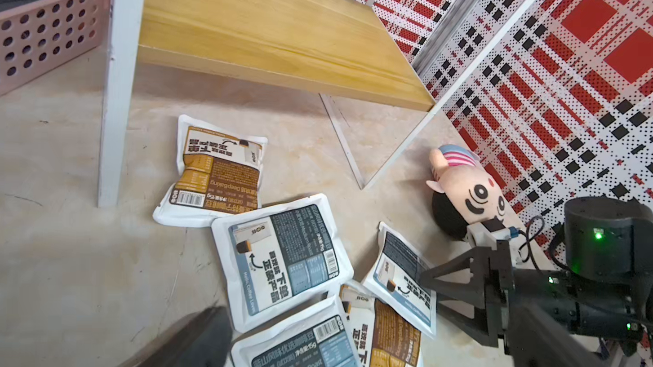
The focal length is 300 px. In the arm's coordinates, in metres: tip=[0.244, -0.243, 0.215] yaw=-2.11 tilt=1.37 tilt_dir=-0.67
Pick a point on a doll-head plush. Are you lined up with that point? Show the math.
Doll-head plush: pixel (467, 197)
Spot straight below the gripper: below the image
Offset right in the image ≈ 0.242 m
Offset up in the image ≈ 0.252 m
Image right, in the arm's axes = (cos(yaw), sin(yaw)) = (cos(-2.11), sin(-2.11)) = (-0.513, -0.858)
Image up, in the arm's axes = (-sin(yaw), cos(yaw)) = (0.858, -0.513)
Move = offset right × image right + offset up × image up = 0.242 × (-0.513, -0.858) + 0.252 × (0.858, -0.513) = (0.092, -0.337) m
Target = tip + move = (0.244, -0.243) + (0.092, -0.337) = (0.336, -0.580) m
Length of the move = √(0.092² + (-0.337)²) = 0.349 m
Lined up (within 0.02 m)? 0.349 ≥ 0.02, so no
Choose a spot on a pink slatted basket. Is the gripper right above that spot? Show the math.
Pink slatted basket: pixel (45, 34)
Spot straight below the gripper: below the image
Offset right in the image ≈ -0.252 m
Offset up in the image ≈ 0.237 m
Image right, in the arm's axes = (cos(yaw), sin(yaw)) = (cos(-2.11), sin(-2.11)) = (-0.513, -0.858)
Image up, in the arm's axes = (-sin(yaw), cos(yaw)) = (0.858, -0.513)
Move = offset right × image right + offset up × image up = -0.252 × (-0.513, -0.858) + 0.237 × (0.858, -0.513) = (0.333, 0.095) m
Target = tip + move = (0.244, -0.243) + (0.333, 0.095) = (0.577, -0.148) m
Length of the move = √(0.333² + 0.095²) = 0.346 m
Lined up (within 0.02 m)? 0.346 ≥ 0.02, so no
